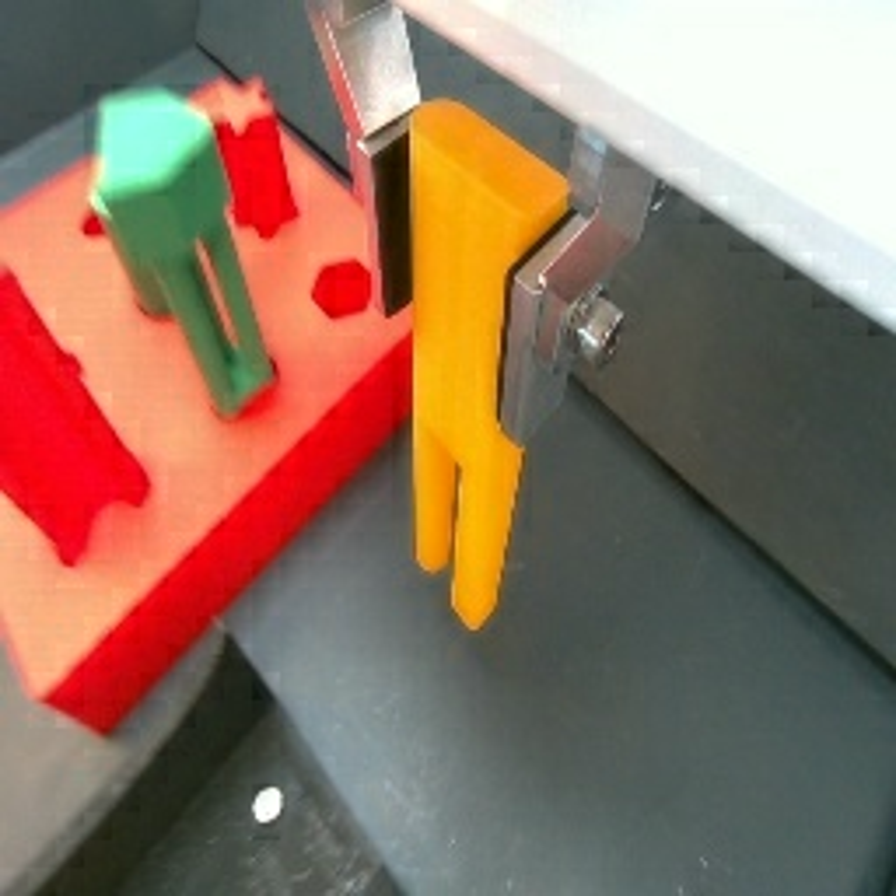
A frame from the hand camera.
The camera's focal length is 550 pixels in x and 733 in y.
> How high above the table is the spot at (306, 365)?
0.048 m.
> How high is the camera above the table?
0.260 m.
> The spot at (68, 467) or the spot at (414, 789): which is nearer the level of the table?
The spot at (414, 789).
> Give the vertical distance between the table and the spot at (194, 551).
0.046 m.
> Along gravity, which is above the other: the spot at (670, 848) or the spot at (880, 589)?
The spot at (880, 589).
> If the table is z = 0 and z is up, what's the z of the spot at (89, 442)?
0.083 m.
